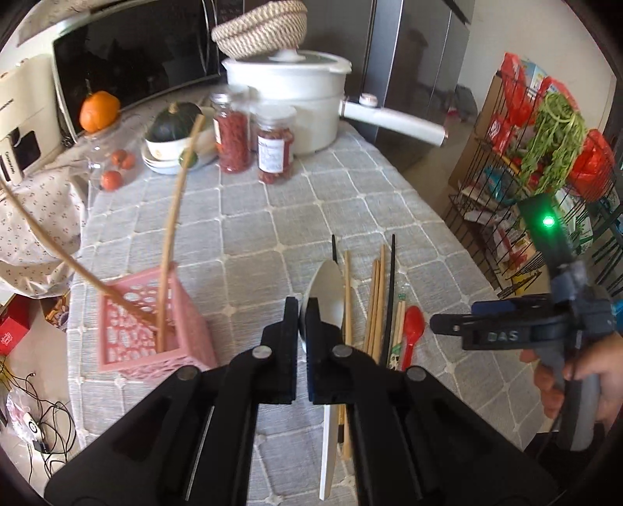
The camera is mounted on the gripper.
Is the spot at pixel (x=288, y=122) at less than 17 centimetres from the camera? Nope
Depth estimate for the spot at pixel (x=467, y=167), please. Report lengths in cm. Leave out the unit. 81.5
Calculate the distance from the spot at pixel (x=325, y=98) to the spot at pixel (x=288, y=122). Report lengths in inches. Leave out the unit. 4.0
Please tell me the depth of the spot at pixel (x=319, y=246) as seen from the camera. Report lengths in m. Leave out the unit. 0.304
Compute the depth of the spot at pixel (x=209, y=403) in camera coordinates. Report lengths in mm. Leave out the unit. 63
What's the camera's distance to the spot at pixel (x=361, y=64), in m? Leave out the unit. 0.443
